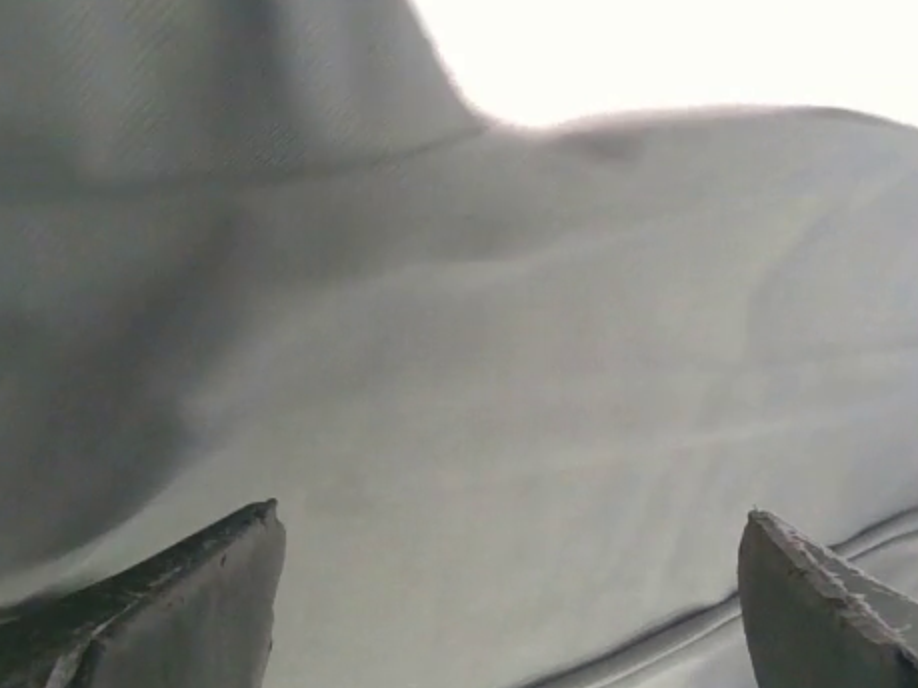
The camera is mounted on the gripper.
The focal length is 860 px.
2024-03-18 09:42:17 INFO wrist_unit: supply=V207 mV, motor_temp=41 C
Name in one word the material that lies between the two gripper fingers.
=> Fabric
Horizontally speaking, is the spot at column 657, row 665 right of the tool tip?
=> Yes
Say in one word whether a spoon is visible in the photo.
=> No
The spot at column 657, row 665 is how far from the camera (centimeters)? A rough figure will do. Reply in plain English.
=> Looks like 31 cm.
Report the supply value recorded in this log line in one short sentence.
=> The supply value is V207 mV.
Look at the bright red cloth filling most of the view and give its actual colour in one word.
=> Grey
